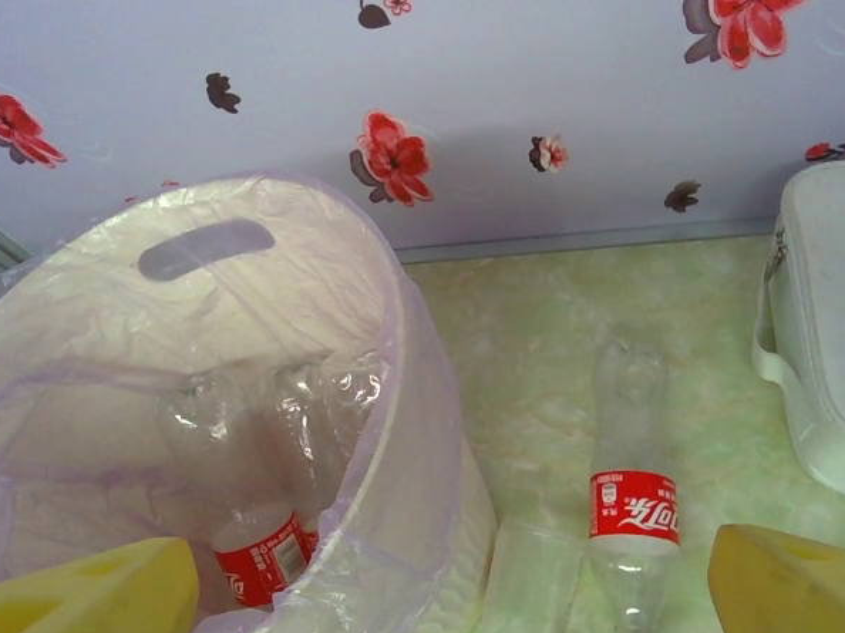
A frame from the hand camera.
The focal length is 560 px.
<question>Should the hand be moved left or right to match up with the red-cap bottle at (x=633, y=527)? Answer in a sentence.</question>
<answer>For alignment with the red-cap bottle at (x=633, y=527), the direction of travel is right.</answer>
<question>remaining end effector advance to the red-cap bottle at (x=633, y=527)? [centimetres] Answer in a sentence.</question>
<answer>Along the tool axis, the red-cap bottle at (x=633, y=527) sits beyond the tool tip by 21.8 cm.</answer>
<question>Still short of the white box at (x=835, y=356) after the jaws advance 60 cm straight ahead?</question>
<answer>Nope.</answer>
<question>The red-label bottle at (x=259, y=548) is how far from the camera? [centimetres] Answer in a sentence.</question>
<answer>The distance from the camera to the red-label bottle at (x=259, y=548) is 37.9 cm.</answer>
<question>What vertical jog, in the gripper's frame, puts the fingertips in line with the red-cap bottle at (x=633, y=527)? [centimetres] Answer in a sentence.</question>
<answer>The up/down offset of the red-cap bottle at (x=633, y=527) from the tool axis, in the gripper frame, is 19.9 cm down.</answer>
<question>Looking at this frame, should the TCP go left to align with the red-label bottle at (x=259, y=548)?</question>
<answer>Yep.</answer>
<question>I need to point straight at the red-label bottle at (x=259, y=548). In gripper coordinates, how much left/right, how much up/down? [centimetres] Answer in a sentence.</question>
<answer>The sideways and vertical offset from the gripper's axis to the red-label bottle at (x=259, y=548) is 12.6 cm to the left and 21.5 cm down.</answer>
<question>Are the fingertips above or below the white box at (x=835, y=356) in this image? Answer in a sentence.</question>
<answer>The fingertips appear below the white box at (x=835, y=356) in the image.</answer>
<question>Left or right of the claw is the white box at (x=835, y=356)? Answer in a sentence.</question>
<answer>Relative to my fingers, the white box at (x=835, y=356) is on my right.</answer>
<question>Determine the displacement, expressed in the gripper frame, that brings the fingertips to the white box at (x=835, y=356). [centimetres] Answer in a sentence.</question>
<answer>In the tool frame, the offset from the fingertips to the white box at (x=835, y=356) is 26.1 cm to the right, 8.9 cm down and 25.9 cm forward.</answer>
